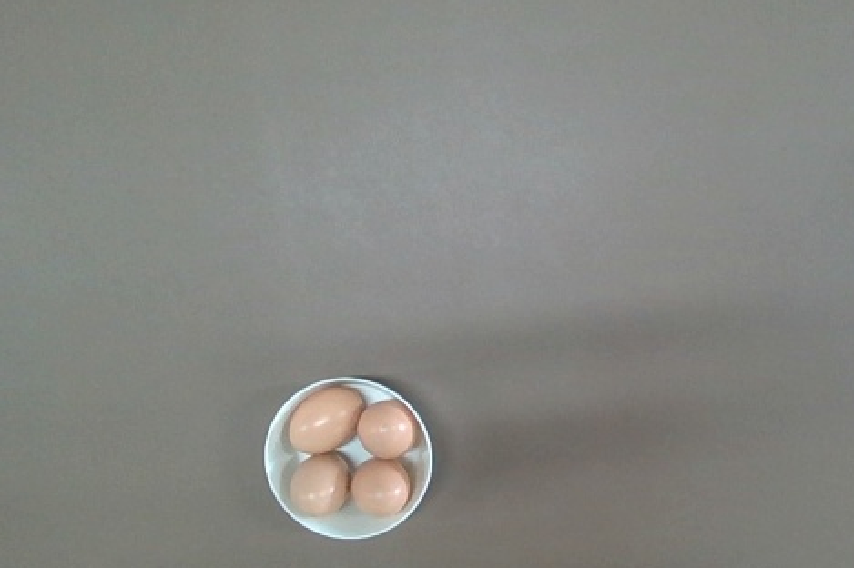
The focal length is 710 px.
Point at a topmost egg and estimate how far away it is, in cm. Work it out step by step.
Location: (323, 423)
Edge pixels: (290, 419), (357, 419)
Size in the image = 357 - 290 = 67 px
Physical size ≈ 4.8 cm
Distance from the camera = focal length × physical size / size in the image = 710 × 4.8 / 67 = 50.9 cm
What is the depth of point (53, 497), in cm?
55.0
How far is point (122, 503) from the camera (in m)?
0.552
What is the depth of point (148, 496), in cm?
55.2
